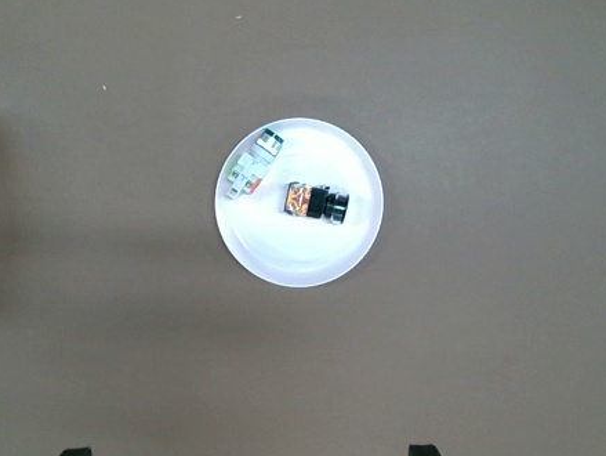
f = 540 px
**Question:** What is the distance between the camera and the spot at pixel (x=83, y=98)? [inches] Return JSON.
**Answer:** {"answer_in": 23.5}

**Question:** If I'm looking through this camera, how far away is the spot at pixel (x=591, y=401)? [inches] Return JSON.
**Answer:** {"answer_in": 24.5}

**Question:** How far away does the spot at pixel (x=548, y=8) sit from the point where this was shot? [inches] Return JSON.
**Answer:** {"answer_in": 23.1}

